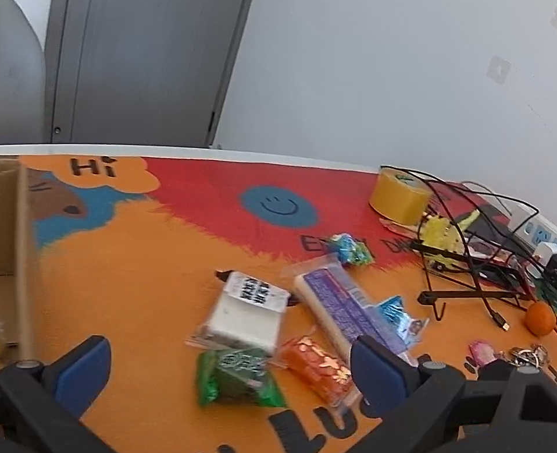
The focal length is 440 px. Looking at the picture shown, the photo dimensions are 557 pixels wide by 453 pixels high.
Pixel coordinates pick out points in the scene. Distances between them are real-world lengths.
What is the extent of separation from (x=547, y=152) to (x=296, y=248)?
2.041 feet

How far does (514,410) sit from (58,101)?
6.519 feet

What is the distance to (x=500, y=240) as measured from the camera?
653mm

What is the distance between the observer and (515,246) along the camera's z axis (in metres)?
0.65

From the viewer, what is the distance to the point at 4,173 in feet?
0.77

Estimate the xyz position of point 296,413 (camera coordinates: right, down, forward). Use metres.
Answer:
(0.015, 0.126, 0.275)

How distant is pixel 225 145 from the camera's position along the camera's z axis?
2043 millimetres

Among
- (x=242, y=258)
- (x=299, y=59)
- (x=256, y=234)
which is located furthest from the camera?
(x=299, y=59)

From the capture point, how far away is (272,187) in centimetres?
54.6

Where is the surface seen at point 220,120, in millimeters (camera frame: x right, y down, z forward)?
(-281, -525, 2093)

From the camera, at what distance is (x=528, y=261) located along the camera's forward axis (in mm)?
536

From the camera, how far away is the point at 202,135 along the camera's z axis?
2.13 m

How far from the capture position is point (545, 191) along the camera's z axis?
2.441ft

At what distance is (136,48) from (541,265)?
1.75 metres

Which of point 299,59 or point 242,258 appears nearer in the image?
point 242,258

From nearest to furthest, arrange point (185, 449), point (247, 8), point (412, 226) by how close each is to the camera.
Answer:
point (185, 449)
point (412, 226)
point (247, 8)

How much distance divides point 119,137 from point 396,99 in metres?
1.36

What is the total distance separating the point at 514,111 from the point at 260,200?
2.084 ft

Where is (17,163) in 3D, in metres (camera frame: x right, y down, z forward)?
(-0.166, -0.042, 0.239)

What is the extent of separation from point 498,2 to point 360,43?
19.44 inches

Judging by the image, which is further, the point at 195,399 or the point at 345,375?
the point at 345,375

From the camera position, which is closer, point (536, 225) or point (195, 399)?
point (195, 399)

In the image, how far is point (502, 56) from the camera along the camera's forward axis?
80.7 centimetres
